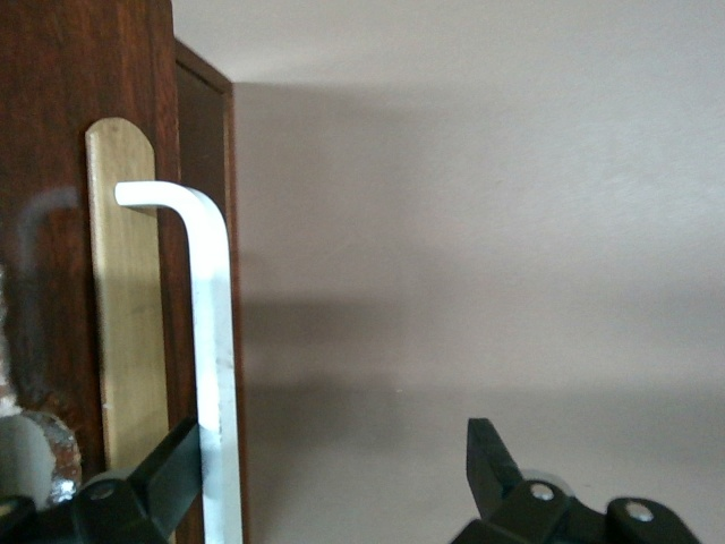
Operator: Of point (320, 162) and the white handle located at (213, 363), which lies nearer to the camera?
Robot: the white handle located at (213, 363)
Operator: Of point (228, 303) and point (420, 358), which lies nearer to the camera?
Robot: point (228, 303)
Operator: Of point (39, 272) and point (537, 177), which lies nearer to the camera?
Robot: point (39, 272)
